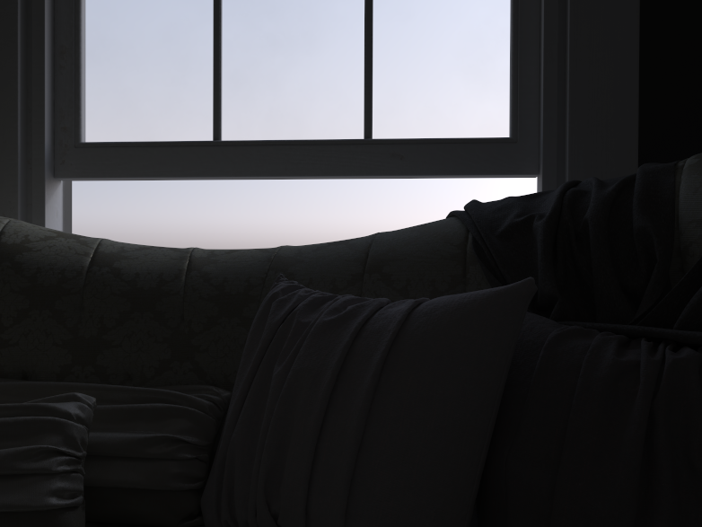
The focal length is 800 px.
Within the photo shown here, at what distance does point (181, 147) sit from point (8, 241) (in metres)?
0.66

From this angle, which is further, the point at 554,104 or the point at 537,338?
the point at 554,104

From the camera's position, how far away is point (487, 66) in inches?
87.2

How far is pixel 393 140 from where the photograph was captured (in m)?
2.21

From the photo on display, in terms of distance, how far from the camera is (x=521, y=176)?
7.17ft

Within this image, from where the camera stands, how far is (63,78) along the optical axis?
2302 millimetres

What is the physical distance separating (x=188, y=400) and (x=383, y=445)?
0.46 metres

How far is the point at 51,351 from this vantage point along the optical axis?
1.58 m

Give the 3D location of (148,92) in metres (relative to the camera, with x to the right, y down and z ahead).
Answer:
(-0.58, -0.49, 2.31)

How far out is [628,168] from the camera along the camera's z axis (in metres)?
2.06

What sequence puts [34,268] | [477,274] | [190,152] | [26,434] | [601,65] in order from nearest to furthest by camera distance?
[26,434]
[477,274]
[34,268]
[601,65]
[190,152]

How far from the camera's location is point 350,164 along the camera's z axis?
2212mm

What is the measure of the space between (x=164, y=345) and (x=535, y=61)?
1.27 meters

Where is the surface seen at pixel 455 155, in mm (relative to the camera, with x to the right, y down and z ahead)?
(285, -293, 2185)

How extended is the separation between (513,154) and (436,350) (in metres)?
1.12

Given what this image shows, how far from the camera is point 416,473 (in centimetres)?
112

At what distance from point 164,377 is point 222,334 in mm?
139

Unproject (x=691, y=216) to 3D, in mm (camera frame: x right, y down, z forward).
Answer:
(585, -80, 1365)

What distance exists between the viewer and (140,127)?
7.56 ft

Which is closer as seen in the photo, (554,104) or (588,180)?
(588,180)

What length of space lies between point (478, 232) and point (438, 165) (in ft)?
2.12

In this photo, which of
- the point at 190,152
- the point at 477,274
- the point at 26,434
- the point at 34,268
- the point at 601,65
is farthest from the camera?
the point at 190,152

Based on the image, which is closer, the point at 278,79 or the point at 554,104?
the point at 554,104
